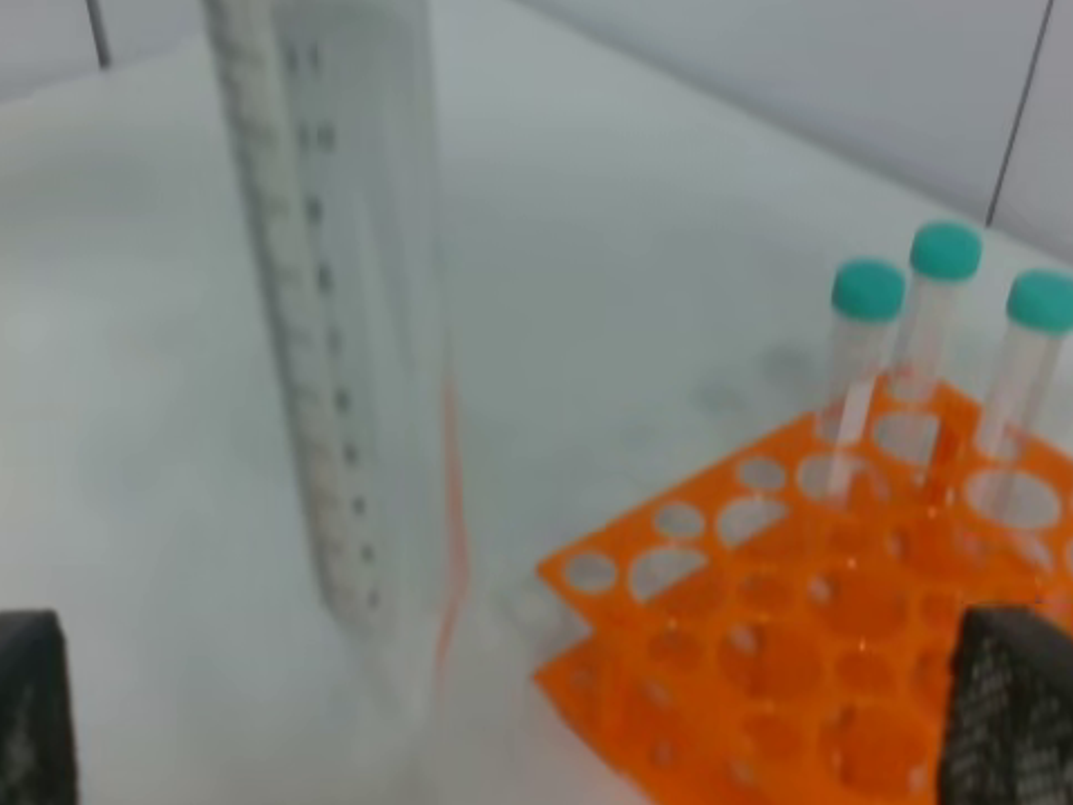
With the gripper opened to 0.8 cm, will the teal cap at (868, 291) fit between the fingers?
nope
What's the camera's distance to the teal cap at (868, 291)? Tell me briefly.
The teal cap at (868, 291) sits about 41.2 cm away.
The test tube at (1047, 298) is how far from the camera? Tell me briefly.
Roughly 40.5 cm.
